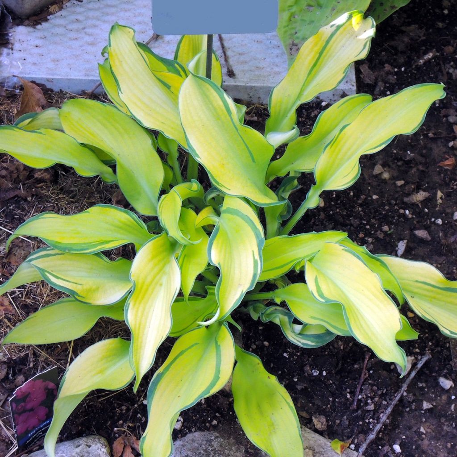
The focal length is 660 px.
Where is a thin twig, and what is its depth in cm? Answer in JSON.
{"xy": [360, 381], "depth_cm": 76.4}
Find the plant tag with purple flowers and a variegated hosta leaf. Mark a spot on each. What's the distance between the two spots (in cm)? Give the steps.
Plant tag with purple flowers: pixel (34, 407), depth ≈ 69.3 cm
Variegated hosta leaf: pixel (151, 301), depth ≈ 60.9 cm
Gap in the image plane ≈ 17.9 cm
Depth gap = 69.3 - 60.9 = 8.4 cm
Distance = √(gap in the image plane² + depth gap²) = √(17.9² + 8.4²) = 19.8 cm
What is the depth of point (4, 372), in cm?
75.5
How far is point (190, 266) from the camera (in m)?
0.653
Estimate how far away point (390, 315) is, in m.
0.593
